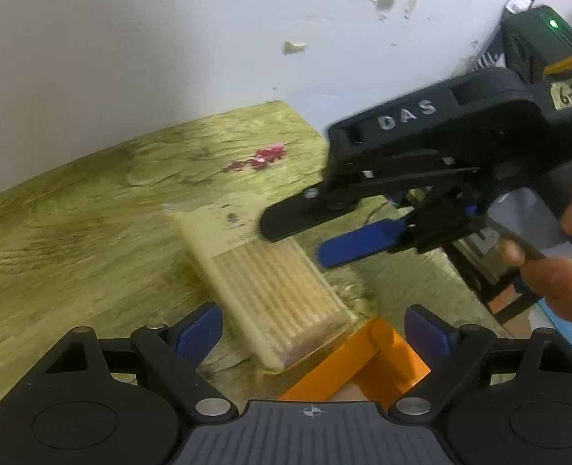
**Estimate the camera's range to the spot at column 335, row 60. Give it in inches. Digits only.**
14.1

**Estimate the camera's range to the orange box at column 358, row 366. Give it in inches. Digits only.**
5.8

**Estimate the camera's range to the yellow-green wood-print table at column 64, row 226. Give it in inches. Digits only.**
8.2

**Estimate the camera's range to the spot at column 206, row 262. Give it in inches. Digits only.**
6.5

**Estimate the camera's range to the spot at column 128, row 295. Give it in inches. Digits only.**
7.6

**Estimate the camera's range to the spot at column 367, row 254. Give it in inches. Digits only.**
7.9

